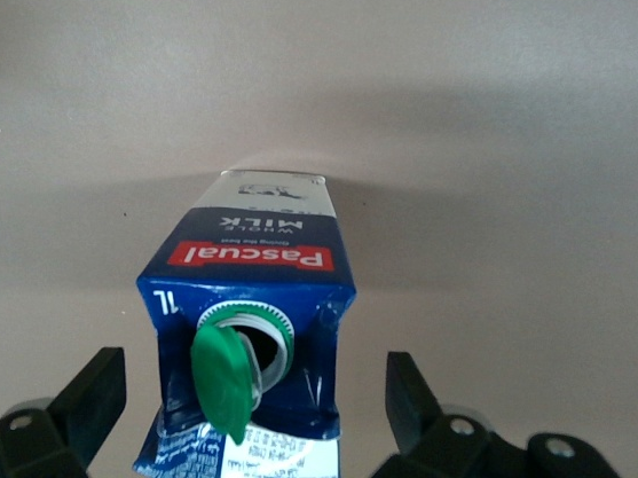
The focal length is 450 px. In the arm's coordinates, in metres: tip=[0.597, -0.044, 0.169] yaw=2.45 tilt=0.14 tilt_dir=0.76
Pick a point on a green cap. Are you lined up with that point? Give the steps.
Green cap: at (220, 360)
Spot straight below the gripper: (256, 375)
Offset right in the picture: about -0.006 m
Offset up in the picture: about 0.029 m
Picture right, in the arm's axes = (cos(yaw), sin(yaw)) = (cos(2.45), sin(2.45)) = (-0.770, 0.638)
Picture up, in the arm's axes = (-sin(yaw), cos(yaw)) = (-0.638, -0.770)
Move = offset right * picture right + offset up * picture up = -0.006 * (-0.770, 0.638) + 0.029 * (-0.638, -0.770) = (-0.014, -0.026) m
New position = tip + move = (0.597, -0.044) + (-0.014, -0.026) = (0.583, -0.070) m
Length of the move = sqrt((-0.014)^2 + (-0.026)^2) = 0.030 m
Lined up (within 0.02 m)? 0.030 >= 0.02, so no
